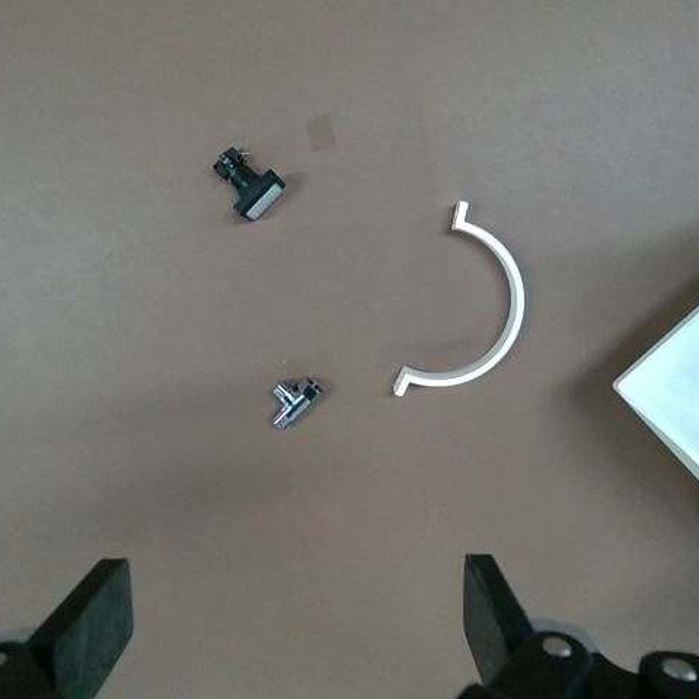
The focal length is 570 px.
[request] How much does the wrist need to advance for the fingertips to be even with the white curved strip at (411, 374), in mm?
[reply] 391
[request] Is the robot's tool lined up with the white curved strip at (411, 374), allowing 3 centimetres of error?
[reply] No
